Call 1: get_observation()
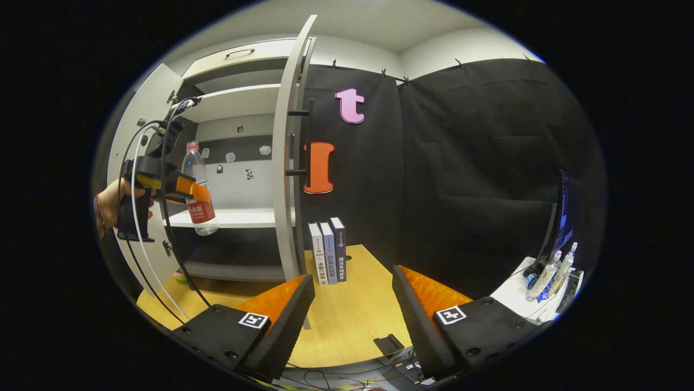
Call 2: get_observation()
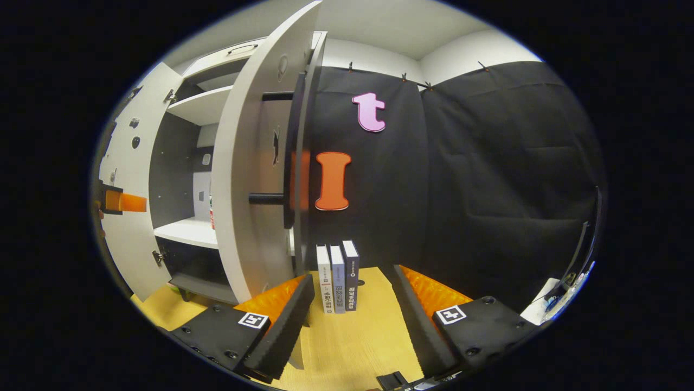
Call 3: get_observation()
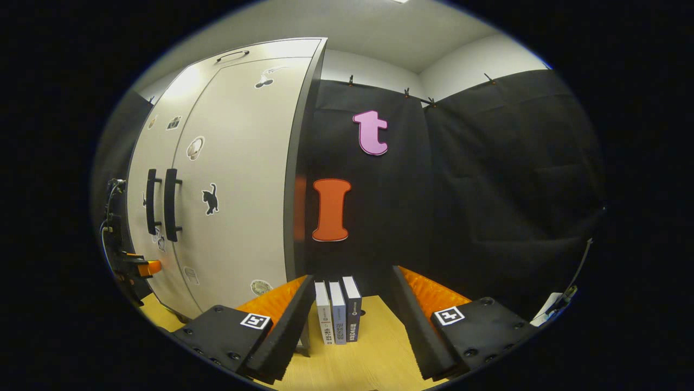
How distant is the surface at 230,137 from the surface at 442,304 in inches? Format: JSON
{"value_in": 14.3}

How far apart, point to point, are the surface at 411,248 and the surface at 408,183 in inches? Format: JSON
{"value_in": 15.3}

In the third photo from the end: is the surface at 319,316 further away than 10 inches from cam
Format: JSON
{"value": true}

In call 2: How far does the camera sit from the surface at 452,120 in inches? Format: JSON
{"value_in": 29.3}

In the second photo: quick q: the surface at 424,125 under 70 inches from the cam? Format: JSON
{"value": true}

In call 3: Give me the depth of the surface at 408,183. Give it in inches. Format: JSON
{"value_in": 32.9}

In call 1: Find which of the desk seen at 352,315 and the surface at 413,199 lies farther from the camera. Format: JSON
{"value": "surface at 413,199"}

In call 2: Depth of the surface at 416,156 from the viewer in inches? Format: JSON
{"value_in": 34.6}

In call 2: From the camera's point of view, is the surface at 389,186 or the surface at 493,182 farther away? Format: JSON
{"value": "surface at 389,186"}

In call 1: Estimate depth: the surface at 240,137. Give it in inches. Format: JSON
{"value_in": 24.2}

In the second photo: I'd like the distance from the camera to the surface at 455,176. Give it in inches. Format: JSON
{"value_in": 30.4}

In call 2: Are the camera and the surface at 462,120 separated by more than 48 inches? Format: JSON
{"value": false}

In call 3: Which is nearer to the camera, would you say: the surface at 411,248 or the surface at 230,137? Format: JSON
{"value": "surface at 230,137"}

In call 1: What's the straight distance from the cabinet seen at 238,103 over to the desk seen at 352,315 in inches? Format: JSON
{"value_in": 37.6}

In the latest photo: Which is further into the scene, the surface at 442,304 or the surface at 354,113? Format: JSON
{"value": "surface at 354,113"}

